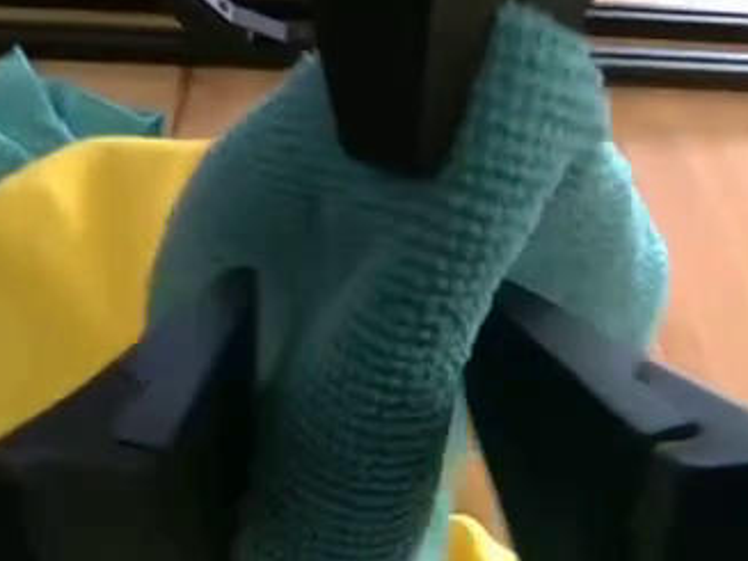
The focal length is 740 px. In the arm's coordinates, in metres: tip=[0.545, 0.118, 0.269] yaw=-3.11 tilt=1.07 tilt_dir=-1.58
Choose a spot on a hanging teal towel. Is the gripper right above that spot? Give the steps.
Hanging teal towel: at (470, 262)
Going straight down, the gripper lands at: (369, 296)
Error right in the picture ≈ 0.006 m
Error up in the picture ≈ -0.015 m, after correcting for the viewing angle (in raw pixels, the point is above the landing spot)
Picture right, in the arm's axes = (cos(yaw), sin(yaw)) = (cos(-3.11), sin(-3.11)) = (-1.000, -0.032)
Picture up, in the arm's axes = (-sin(yaw), cos(yaw)) = (0.032, -1.000)
Move = error right · picture right + error up · picture up = 0.006 · (-1.000, -0.032) + (-0.015) · (0.032, -1.000) = (-0.006, 0.015) m
New position = tip + move = (0.545, 0.118) + (-0.006, 0.015) = (0.539, 0.133) m
Length of the move = √((-0.006)² + 0.015²) = 0.016 m
Lined up (within 0.02 m)? 0.016 < 0.02, so yes
